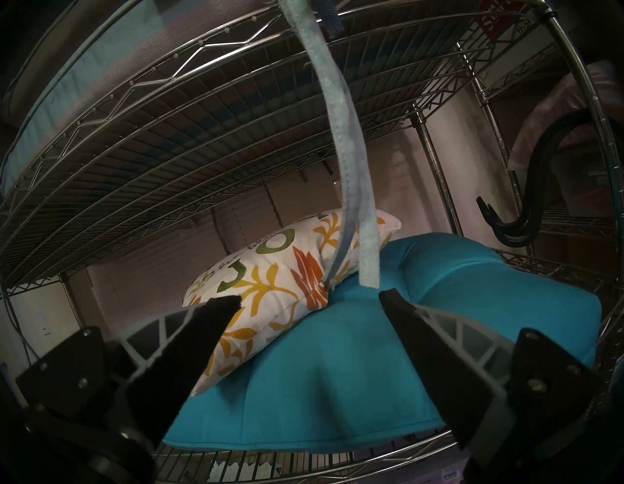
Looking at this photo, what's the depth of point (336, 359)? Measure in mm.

Looks like 197 mm.

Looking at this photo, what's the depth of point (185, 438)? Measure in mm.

Looks like 202 mm.

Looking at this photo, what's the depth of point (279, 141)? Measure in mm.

Looks like 409 mm.

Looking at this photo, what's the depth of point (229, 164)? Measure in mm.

Looks like 420 mm.

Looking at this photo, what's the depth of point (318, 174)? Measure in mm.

Looks like 684 mm.

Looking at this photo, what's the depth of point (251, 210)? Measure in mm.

Looks like 736 mm.

